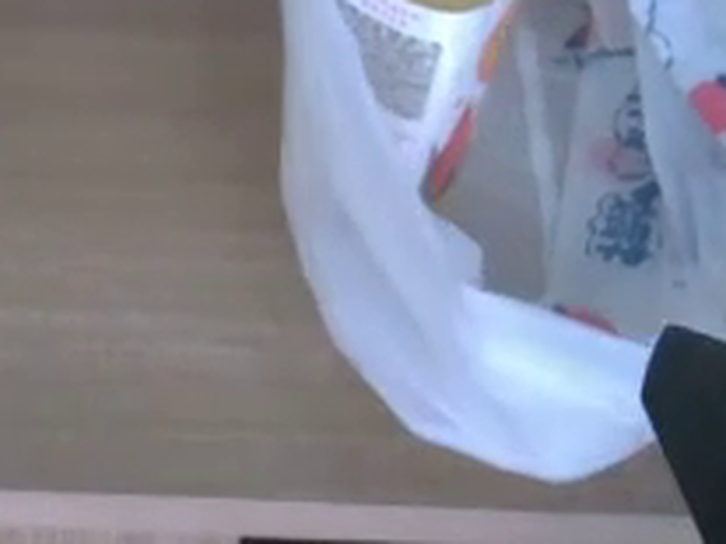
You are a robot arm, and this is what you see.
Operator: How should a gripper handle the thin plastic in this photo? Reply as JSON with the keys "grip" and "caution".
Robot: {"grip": "pinch a gathered fold of the plastic gently", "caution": "lift slowly so it does not tear or spill what is inside"}
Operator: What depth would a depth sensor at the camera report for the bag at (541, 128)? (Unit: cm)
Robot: About 57.8 cm.
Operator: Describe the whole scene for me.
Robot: A thin whitish plastic bag with dark and red printing sits on a brownish, wood-like surface. Inside it is an item with a white label that has a patch of dense grey print and some red and orange shapes. A black object, probably part of the gripper, comes in at the right edge.
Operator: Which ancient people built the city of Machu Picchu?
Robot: Machu Picchu was built by the Inca.
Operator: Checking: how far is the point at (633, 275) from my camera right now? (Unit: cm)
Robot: About 52.0 cm.
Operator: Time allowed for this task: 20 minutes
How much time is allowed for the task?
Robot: 20 minutes
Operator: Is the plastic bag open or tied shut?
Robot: It is open.
